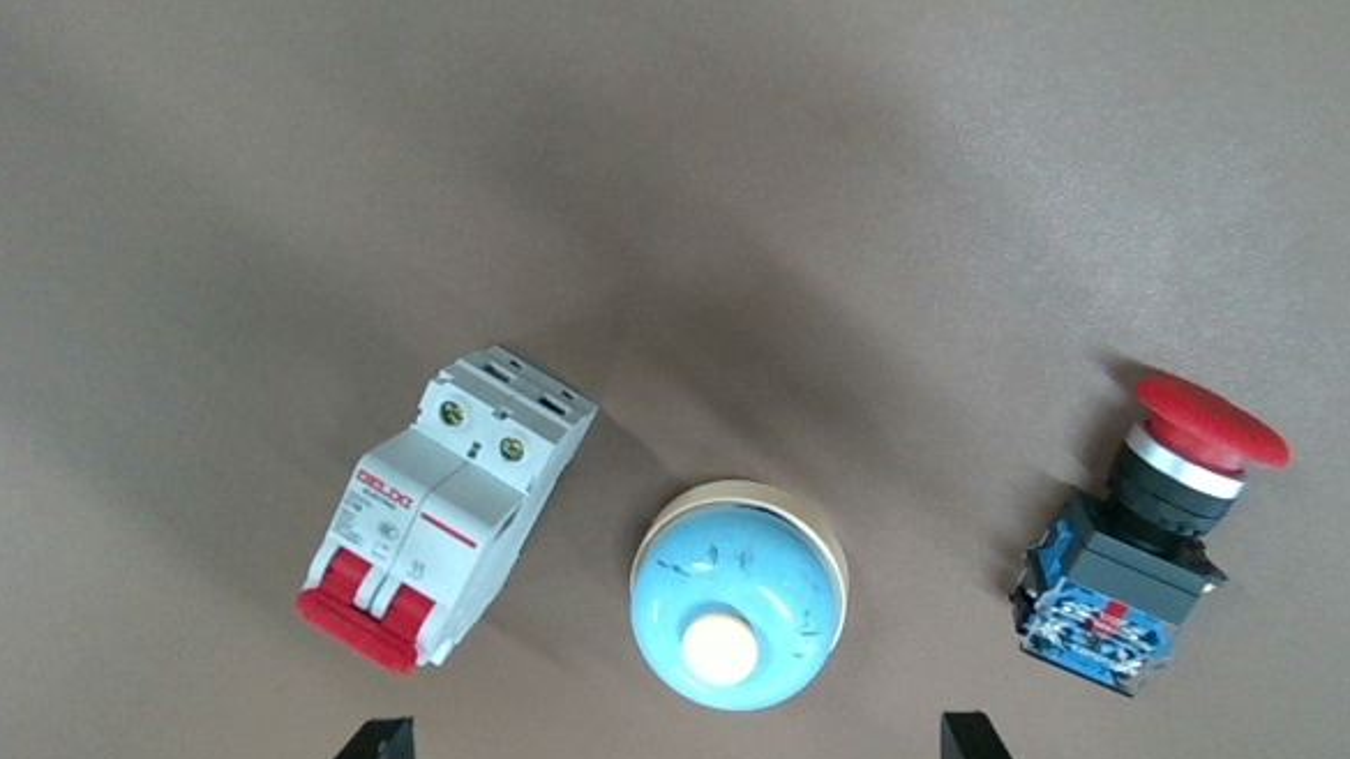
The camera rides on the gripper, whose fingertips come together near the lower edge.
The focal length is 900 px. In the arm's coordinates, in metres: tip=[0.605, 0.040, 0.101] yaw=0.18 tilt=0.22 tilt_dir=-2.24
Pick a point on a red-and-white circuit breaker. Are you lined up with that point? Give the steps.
Red-and-white circuit breaker: at (444, 513)
Where the gripper would land: (739, 558)
Error right in the picture ~ -0.064 m
Error up in the picture ~ 0.023 m
Picture right, in the arm's axes = (cos(yaw), sin(yaw)) = (cos(0.18), sin(0.18)) = (0.984, 0.179)
Picture up, in the arm's axes = (-sin(yaw), cos(yaw)) = (-0.179, 0.984)
Move = error right * picture right + error up * picture up = -0.064 * (0.984, 0.179) + 0.023 * (-0.179, 0.984) = (-0.067, 0.011) m
New position = tip + move = (0.605, 0.040) + (-0.067, 0.011) = (0.538, 0.051) m
Distance to move = sqrt((-0.067)**2 + 0.011**2) = 0.068 m
Lined up (within 0.02 m)? 0.068 >= 0.02, so no
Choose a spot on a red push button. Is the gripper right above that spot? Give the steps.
Red push button: at (1145, 531)
Where the gripper would land: (739, 558)
Error right in the picture ~ 0.102 m
Error up in the picture ~ 0.011 m
Picture right, in the arm's axes = (cos(yaw), sin(yaw)) = (cos(0.18), sin(0.18)) = (0.984, 0.179)
Picture up, in the arm's axes = (-sin(yaw), cos(yaw)) = (-0.179, 0.984)
Move = error right * picture right + error up * picture up = 0.102 * (0.984, 0.179) + 0.011 * (-0.179, 0.984) = (0.098, 0.029) m
New position = tip + move = (0.605, 0.040) + (0.098, 0.029) = (0.703, 0.069) m
Distance to move = sqrt(0.098**2 + 0.029**2) = 0.102 m
Lined up (within 0.02 m)? 0.102 >= 0.02, so no
